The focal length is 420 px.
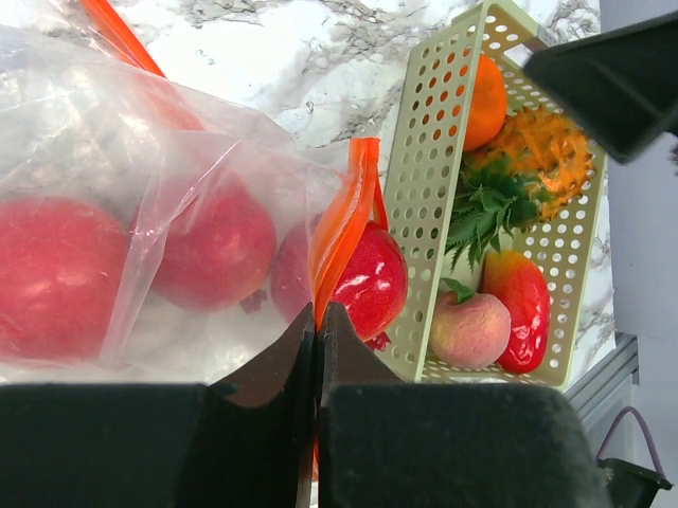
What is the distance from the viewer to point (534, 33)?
0.314 m

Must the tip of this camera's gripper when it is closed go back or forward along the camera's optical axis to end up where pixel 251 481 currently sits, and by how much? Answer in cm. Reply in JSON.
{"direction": "back", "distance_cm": 10.0}

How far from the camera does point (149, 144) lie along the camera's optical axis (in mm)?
238

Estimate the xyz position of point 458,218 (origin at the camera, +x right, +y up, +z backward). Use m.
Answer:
(0.092, 0.033, -0.333)

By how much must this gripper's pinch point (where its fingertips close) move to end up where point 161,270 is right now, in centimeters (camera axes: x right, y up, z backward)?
(-9.1, 1.3, -7.4)

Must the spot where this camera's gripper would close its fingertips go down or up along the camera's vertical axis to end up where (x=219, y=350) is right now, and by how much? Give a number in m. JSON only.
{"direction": "down", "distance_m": 0.038}

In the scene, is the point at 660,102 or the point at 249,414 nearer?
the point at 249,414

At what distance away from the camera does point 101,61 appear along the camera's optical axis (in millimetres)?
229

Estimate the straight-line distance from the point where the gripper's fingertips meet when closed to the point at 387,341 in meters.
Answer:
0.159

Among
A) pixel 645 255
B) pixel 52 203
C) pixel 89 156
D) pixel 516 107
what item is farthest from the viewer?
pixel 645 255

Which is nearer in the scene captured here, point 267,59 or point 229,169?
point 229,169

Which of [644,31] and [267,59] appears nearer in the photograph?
[644,31]

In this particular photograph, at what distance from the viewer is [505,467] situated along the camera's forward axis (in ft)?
0.096

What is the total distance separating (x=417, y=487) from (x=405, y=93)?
363 mm

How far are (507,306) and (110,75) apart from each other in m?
0.355

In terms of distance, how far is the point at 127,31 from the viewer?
0.746ft

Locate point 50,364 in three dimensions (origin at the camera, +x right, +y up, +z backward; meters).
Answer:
(-0.144, -0.052, -0.202)

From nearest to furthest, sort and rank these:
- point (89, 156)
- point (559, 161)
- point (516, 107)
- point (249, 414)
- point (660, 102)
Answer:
point (249, 414)
point (660, 102)
point (89, 156)
point (559, 161)
point (516, 107)

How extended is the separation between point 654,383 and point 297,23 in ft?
2.473

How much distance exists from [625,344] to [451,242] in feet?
1.719

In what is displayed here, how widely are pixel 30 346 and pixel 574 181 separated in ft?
1.252

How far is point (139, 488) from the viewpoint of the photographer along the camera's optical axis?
0.029m

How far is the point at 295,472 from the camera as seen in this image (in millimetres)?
63

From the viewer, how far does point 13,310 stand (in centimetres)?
17.9

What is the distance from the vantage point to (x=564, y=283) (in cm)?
40.4

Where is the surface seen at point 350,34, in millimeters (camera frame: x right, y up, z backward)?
(6, 174, -319)

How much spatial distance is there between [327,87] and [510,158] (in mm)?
156
